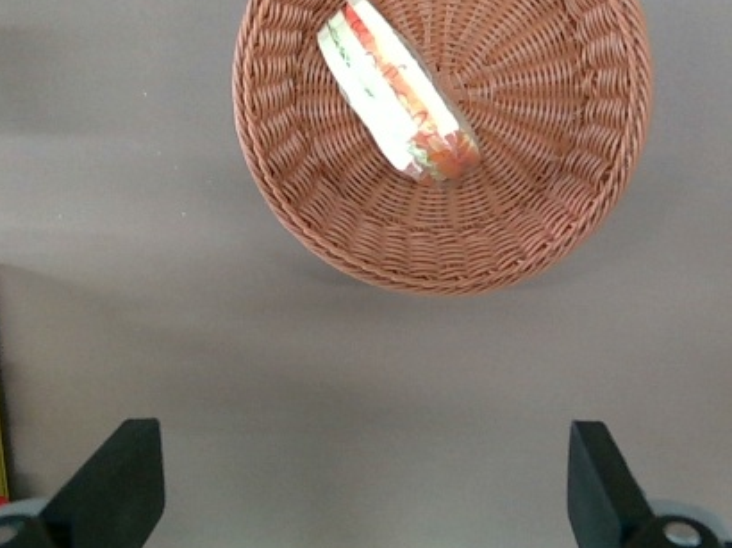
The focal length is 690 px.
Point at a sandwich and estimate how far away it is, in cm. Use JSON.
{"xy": [397, 102], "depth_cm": 43.3}
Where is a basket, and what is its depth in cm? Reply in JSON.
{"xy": [561, 40], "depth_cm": 51.5}
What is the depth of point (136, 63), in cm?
53.9
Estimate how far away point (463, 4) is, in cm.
51.3
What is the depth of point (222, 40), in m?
0.533
